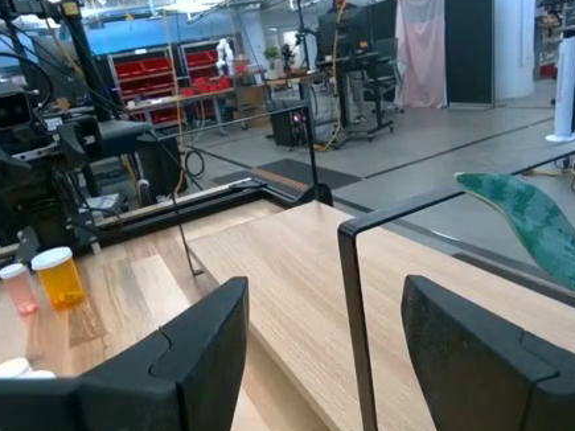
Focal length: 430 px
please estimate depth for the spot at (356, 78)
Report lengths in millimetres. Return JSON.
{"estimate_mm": 3059}

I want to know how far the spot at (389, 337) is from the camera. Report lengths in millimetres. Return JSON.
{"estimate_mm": 283}

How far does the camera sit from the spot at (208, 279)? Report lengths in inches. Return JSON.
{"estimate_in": 19.5}

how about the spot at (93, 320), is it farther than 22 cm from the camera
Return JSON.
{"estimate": true}

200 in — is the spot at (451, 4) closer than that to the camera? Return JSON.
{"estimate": true}

